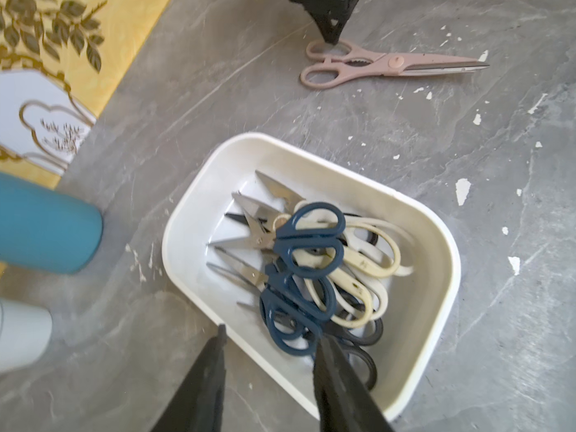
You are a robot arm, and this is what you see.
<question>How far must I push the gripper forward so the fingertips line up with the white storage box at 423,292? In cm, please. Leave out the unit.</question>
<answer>10.6</answer>
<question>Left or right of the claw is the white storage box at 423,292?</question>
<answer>right</answer>
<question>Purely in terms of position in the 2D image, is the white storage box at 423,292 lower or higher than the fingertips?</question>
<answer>higher</answer>
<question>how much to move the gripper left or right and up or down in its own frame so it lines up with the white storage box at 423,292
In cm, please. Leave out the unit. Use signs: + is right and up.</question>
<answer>[12.9, -7.9]</answer>
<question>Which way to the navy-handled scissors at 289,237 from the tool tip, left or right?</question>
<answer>right</answer>
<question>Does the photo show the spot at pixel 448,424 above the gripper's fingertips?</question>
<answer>no</answer>
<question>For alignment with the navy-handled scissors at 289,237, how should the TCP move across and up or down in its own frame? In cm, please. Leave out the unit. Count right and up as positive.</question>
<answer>[2.3, -6.5]</answer>
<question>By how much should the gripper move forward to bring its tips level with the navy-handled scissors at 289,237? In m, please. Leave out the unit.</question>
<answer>0.158</answer>
